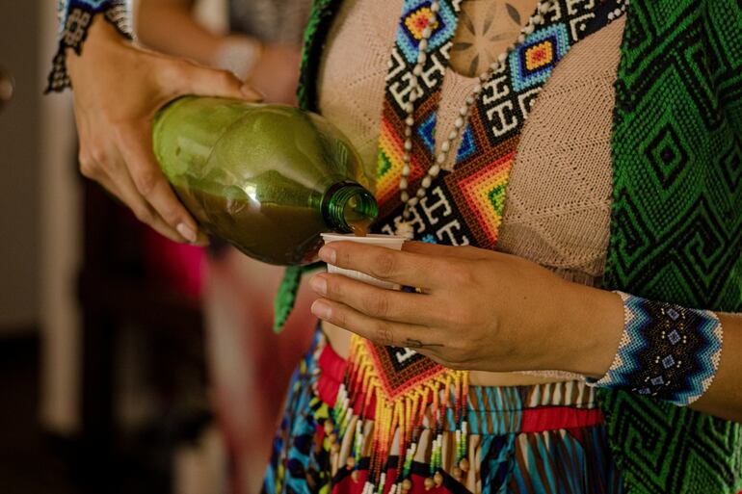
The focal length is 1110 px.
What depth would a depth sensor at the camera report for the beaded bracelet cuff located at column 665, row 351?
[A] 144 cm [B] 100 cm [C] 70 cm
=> C
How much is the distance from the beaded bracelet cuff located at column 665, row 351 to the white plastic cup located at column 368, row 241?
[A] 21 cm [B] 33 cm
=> A
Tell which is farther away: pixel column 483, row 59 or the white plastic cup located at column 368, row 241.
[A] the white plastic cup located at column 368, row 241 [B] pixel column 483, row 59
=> B
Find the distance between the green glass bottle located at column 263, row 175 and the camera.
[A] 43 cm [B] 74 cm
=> B
